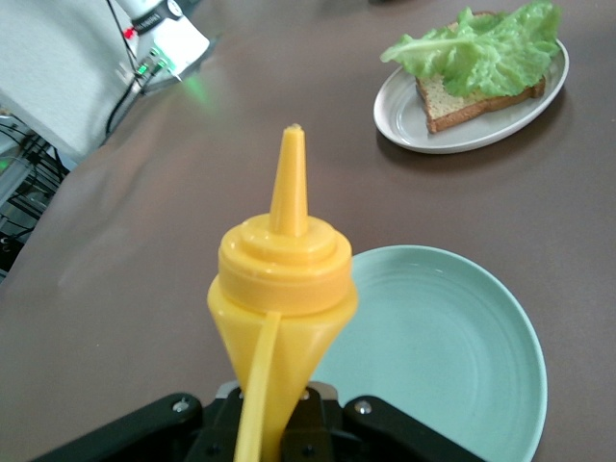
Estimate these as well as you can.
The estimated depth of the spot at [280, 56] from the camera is 74.1 centimetres.
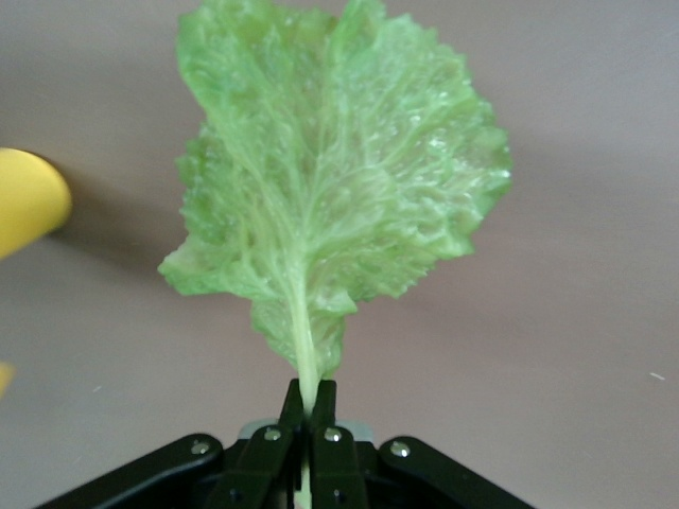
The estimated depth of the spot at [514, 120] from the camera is 20.3 centimetres.
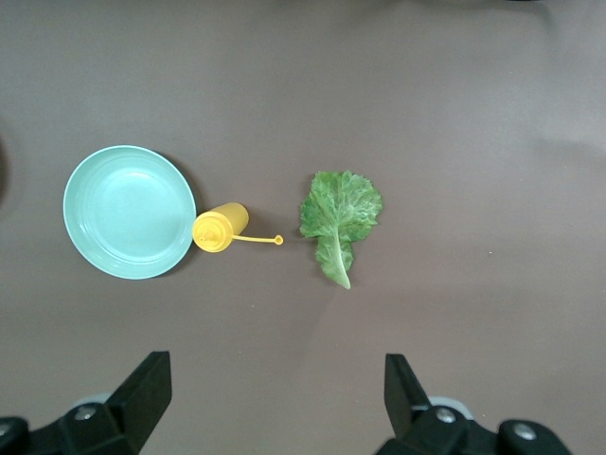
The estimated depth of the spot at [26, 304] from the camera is 58.9 centimetres.
